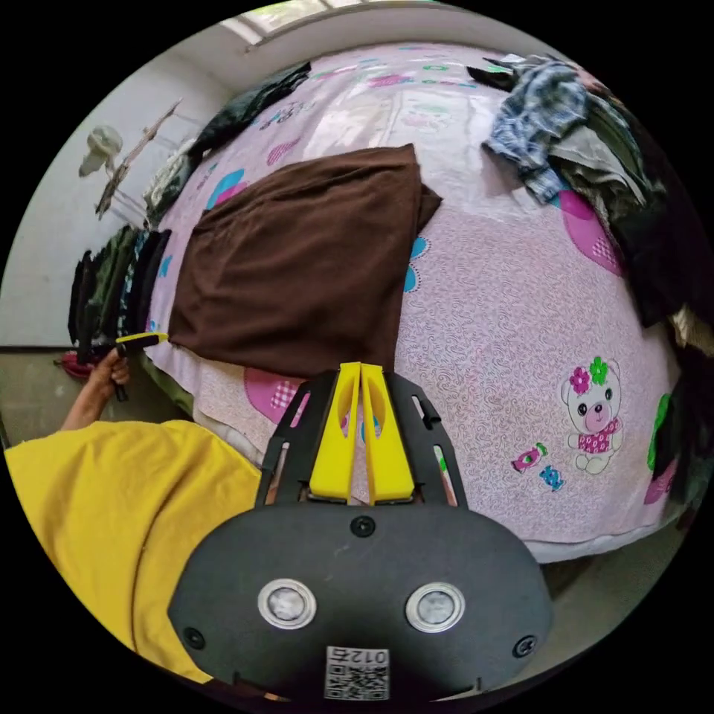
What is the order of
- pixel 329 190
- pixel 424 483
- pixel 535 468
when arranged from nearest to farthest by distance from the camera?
pixel 424 483 < pixel 535 468 < pixel 329 190

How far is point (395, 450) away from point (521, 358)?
0.212m

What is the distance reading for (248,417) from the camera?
1.018 feet

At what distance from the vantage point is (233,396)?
321 millimetres

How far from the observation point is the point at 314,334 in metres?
0.252

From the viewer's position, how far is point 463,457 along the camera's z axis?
20.4cm

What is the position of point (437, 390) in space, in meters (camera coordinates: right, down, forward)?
(0.086, 0.028, 0.220)

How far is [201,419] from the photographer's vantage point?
0.359 m

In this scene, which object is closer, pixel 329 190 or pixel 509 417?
pixel 509 417

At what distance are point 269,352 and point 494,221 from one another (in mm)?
350

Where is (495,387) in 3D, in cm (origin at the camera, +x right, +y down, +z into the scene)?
(14.9, 2.5, 20.0)

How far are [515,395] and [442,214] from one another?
9.44 inches

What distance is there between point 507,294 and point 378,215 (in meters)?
0.185

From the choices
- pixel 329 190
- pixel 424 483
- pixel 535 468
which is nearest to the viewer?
pixel 424 483

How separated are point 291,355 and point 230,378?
15.4cm

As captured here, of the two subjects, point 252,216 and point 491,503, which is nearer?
point 491,503

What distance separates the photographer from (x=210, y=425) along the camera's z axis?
1.141 feet

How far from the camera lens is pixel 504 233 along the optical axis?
0.195 meters

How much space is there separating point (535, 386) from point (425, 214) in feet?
0.811

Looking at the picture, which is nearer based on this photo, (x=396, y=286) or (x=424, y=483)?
(x=424, y=483)

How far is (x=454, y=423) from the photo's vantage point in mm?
212

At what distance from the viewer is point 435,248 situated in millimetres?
224

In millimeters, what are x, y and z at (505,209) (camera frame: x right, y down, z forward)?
(195, -207, 191)
